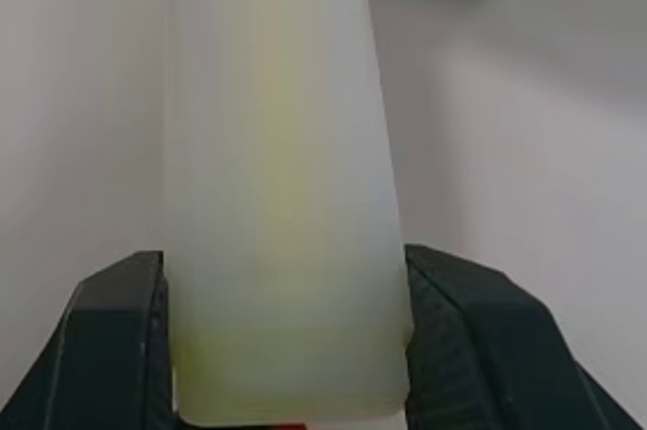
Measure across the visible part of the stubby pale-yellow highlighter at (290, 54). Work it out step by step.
Physical span ≈ 2.3 cm
Edges: (166, 62), (375, 50)
Span in the image = √((375 - 166)² + (62 - 50)²) = 209 px
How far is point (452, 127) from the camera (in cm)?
17.0
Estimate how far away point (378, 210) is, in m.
0.091
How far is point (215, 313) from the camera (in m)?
0.088
